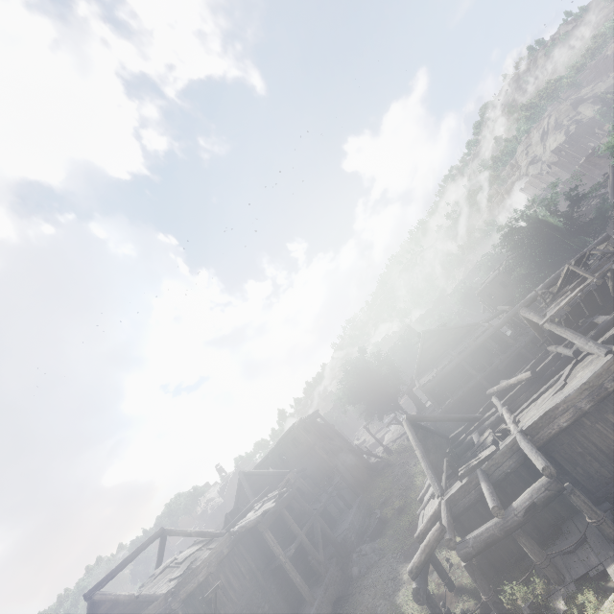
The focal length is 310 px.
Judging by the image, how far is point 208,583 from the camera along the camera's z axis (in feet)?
53.9

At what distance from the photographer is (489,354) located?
2980cm

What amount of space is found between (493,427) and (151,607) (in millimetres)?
19949

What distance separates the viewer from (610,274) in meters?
16.8

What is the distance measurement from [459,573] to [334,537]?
32.9ft

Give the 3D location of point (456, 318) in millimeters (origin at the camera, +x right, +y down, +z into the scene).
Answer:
(37296, 2998, 76750)

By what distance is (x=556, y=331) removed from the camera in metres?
14.3

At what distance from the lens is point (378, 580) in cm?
1717

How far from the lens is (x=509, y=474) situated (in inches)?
493

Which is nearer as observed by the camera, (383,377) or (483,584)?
(483,584)

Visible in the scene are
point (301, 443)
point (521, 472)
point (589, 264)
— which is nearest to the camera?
point (521, 472)

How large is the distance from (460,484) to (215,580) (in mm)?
14151

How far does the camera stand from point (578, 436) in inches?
463

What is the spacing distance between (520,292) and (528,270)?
2.35 m

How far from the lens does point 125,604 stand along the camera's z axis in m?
15.9

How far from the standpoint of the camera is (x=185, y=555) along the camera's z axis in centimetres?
1767

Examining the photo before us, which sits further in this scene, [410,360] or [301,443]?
[410,360]

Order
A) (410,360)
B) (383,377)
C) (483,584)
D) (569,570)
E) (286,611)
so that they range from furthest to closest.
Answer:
(410,360)
(383,377)
(286,611)
(483,584)
(569,570)

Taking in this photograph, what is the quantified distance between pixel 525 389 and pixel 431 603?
39.5 ft

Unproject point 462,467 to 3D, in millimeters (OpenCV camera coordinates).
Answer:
(7125, 7344, 14031)

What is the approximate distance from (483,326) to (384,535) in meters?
20.2

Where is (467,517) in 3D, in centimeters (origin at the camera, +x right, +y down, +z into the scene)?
(691, 905, 1320)

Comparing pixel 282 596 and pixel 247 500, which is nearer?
pixel 282 596
